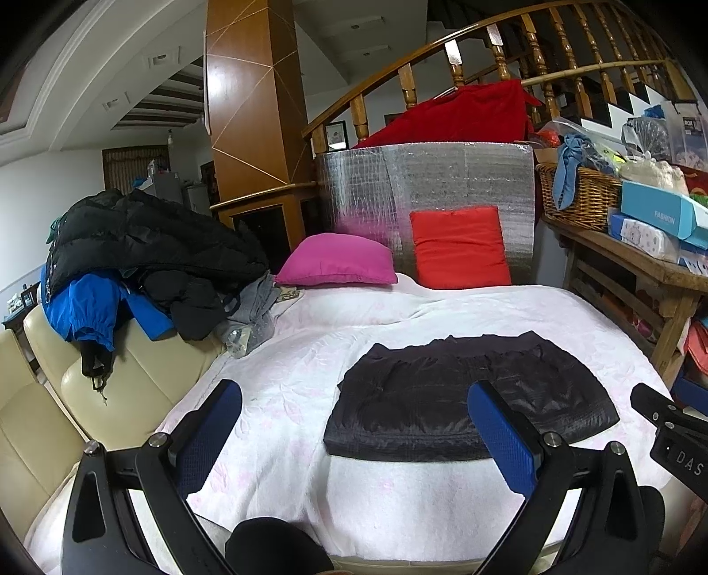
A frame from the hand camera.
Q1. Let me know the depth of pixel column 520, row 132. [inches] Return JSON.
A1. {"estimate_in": 33.1}

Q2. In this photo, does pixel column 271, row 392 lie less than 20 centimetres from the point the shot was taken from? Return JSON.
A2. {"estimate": false}

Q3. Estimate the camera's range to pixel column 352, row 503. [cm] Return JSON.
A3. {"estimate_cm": 32.4}

